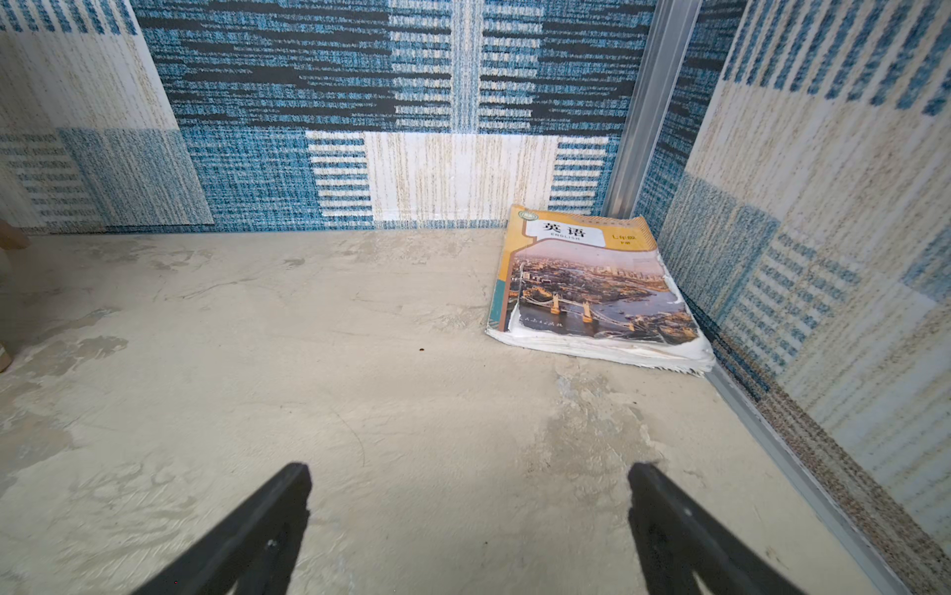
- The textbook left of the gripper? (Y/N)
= N.
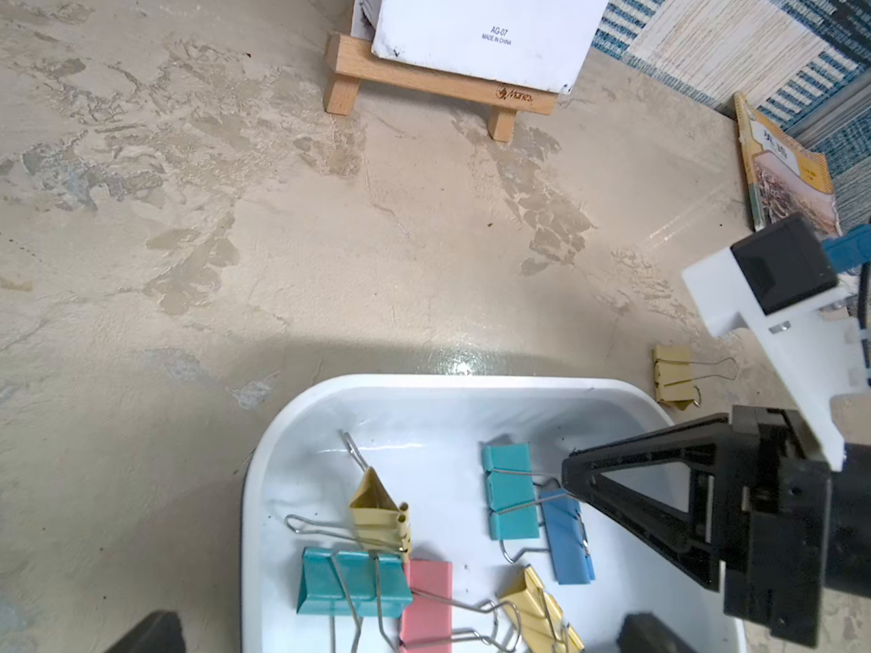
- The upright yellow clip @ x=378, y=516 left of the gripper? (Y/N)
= Y.
